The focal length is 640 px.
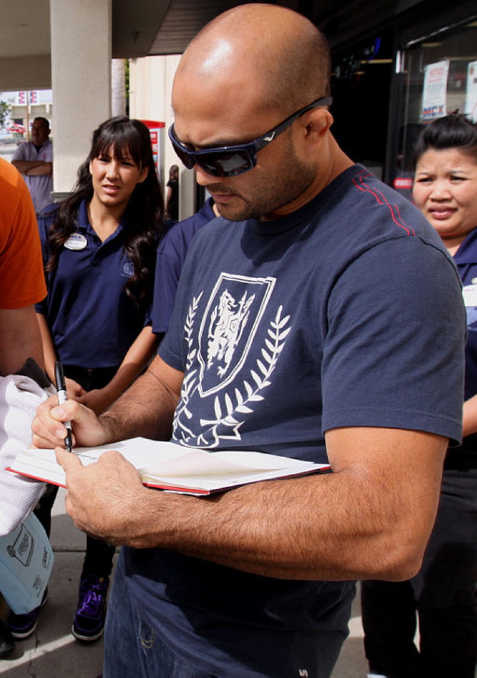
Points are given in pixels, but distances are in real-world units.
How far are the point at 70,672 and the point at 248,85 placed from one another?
8.23 feet

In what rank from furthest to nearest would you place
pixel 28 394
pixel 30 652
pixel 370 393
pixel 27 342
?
pixel 30 652
pixel 27 342
pixel 28 394
pixel 370 393

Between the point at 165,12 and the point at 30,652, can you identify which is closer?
the point at 30,652

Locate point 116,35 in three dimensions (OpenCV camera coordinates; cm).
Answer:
(-176, -436, 918)

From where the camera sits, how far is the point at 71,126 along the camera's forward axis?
5.53 metres

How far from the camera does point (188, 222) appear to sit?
2996 millimetres

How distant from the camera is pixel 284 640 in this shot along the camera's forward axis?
1.27m

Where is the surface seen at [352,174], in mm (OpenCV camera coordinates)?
(229, -330, 1280)

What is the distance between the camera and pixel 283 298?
1.23m

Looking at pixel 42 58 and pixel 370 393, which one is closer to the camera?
pixel 370 393

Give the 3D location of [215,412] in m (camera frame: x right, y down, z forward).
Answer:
(-0.05, 0.16, 1.35)

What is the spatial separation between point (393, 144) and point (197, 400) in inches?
179

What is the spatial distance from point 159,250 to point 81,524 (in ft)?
6.58

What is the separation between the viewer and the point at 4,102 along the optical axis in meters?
39.5

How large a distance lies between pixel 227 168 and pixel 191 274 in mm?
392

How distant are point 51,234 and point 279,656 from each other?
7.89 ft

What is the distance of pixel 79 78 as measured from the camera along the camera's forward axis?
217 inches

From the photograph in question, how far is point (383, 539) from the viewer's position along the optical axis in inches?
40.4

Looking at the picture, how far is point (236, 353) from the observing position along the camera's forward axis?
1.30 m

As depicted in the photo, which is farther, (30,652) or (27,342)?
(30,652)

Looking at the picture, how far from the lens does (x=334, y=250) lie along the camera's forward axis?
1.17m

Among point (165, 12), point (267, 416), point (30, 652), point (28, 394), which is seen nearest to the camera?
point (267, 416)

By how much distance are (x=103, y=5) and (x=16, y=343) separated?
454 cm
